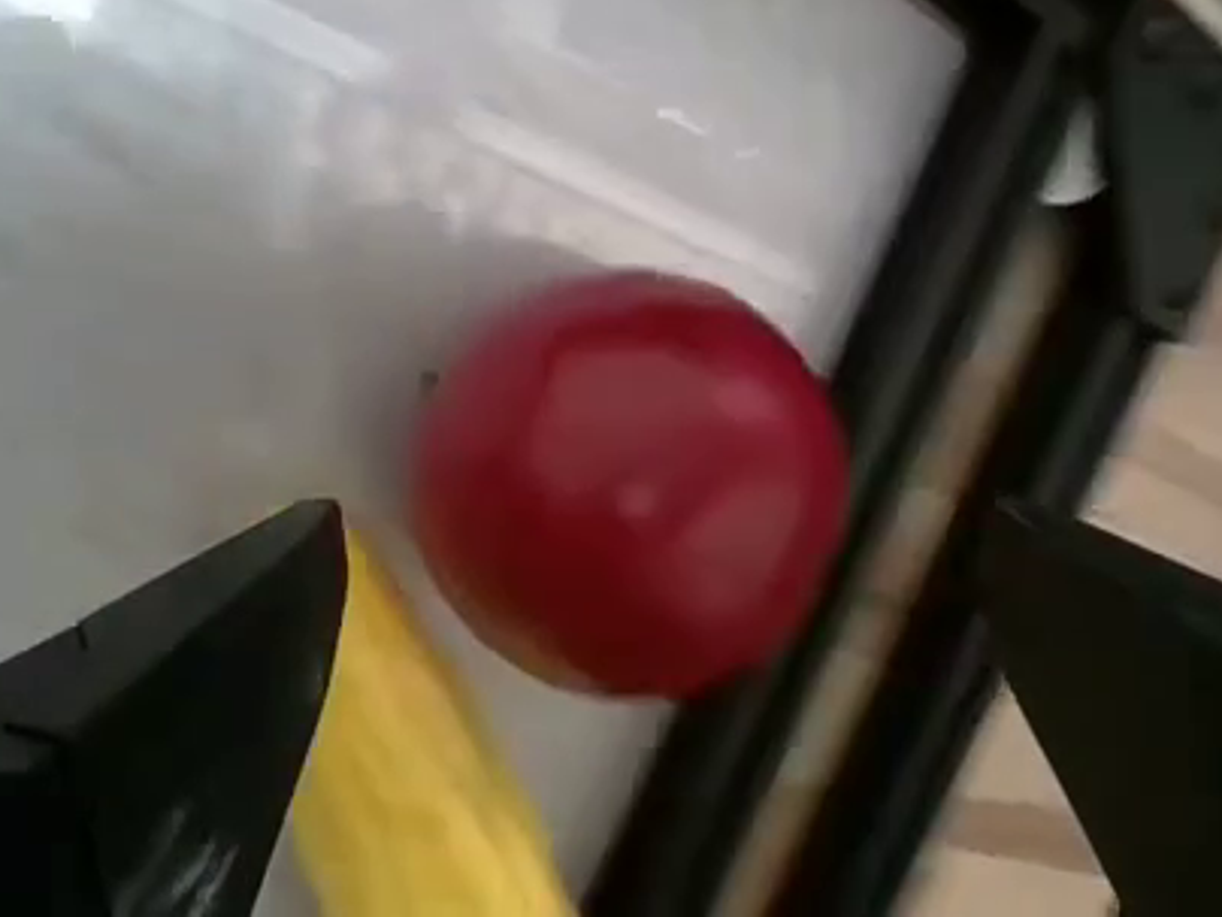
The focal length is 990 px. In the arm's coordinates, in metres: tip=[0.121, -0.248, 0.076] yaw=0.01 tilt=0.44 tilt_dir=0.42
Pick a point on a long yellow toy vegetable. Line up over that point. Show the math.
Long yellow toy vegetable: pixel (415, 824)
Spot straight below the gripper: (568, 479)
Gap right in the image ≈ -0.018 m
Gap up in the image ≈ -0.060 m
Image right, in the arm's axes = (cos(yaw), sin(yaw)) = (cos(0.01), sin(0.01)) = (1.000, 0.010)
Image up, in the arm's axes = (-sin(yaw), cos(yaw)) = (-0.010, 1.000)
Move = gap right * image right + gap up * image up = -0.018 * (1.000, 0.010) + (-0.060) * (-0.010, 1.000) = (-0.017, -0.060) m
Target = tip + move = (0.121, -0.248) + (-0.017, -0.060) = (0.104, -0.308) m
Distance to move = sqrt((-0.017)^2 + (-0.060)^2) = 0.062 m
Lined up before the move (within 0.02 m)? 0.062 >= 0.02, so no
